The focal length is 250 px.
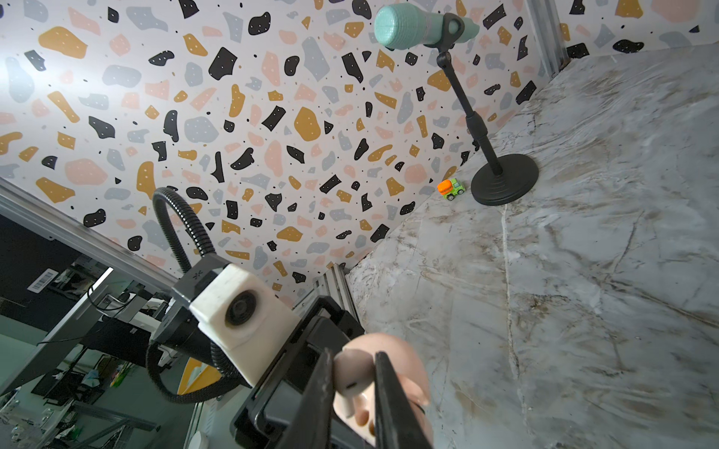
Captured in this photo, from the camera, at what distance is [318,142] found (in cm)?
58.0

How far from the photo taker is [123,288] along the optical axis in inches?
27.20

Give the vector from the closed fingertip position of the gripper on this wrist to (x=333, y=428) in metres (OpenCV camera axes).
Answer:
(-0.010, 0.048, 0.034)

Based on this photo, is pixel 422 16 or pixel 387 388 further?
pixel 422 16

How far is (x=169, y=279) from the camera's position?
599mm

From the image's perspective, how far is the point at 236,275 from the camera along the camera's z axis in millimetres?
137

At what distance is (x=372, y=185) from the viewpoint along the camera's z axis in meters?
0.65

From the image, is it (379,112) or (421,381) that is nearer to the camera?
(421,381)

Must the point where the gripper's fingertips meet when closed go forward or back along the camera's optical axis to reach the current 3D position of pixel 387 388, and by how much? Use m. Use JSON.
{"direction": "back", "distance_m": 0.021}

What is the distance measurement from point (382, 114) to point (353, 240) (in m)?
0.31

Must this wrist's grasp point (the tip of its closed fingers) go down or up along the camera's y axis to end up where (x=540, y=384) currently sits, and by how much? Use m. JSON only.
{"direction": "down", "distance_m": 0.120}

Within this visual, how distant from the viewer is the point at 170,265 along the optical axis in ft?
1.98

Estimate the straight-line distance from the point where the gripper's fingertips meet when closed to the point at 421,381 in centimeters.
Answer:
3.4

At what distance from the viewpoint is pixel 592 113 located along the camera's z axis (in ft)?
1.48

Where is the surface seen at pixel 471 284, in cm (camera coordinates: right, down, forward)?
(19.0, 9.5, 40.8)

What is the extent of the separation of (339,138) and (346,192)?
0.12m

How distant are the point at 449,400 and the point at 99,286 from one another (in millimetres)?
856

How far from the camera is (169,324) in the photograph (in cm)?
18.8

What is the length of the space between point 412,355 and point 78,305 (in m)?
0.88

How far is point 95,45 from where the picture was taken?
0.43 meters

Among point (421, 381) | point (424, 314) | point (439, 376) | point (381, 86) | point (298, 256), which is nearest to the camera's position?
point (421, 381)

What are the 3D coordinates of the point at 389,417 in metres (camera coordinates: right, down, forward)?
(0.009, 0.046, 0.064)

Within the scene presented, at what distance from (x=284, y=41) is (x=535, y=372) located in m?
0.64

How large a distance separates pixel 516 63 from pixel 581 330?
1.937 feet

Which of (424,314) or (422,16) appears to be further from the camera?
(424,314)

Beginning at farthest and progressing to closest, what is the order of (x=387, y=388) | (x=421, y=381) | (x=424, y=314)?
(x=424, y=314), (x=421, y=381), (x=387, y=388)

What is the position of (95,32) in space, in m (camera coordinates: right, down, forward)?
(-0.440, -0.303, 0.428)
